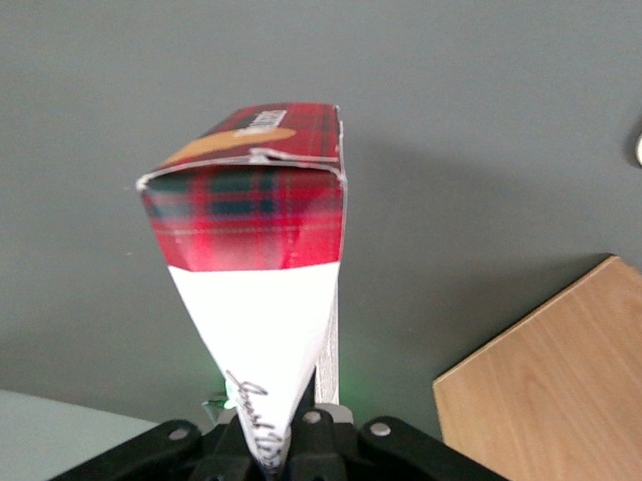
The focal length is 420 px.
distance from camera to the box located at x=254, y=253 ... 8.0 cm
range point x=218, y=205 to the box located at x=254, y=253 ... 1.1 cm
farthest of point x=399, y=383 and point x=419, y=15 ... point x=399, y=383
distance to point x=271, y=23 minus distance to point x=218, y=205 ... 40.3 cm
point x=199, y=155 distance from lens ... 8.1 cm
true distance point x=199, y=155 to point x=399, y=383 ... 73.9 cm
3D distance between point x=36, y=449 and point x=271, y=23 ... 84.6 cm
